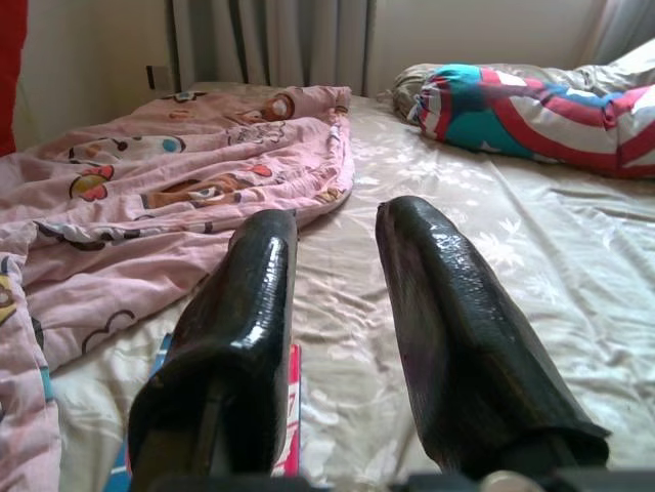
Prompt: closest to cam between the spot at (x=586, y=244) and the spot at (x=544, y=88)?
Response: The spot at (x=586, y=244)

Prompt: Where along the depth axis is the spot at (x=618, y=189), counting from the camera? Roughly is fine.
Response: About 92 centimetres

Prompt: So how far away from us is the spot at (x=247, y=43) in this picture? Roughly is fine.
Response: About 145 centimetres

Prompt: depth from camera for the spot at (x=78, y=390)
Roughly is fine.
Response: About 39 centimetres

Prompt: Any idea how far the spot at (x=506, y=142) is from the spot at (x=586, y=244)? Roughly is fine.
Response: About 40 centimetres

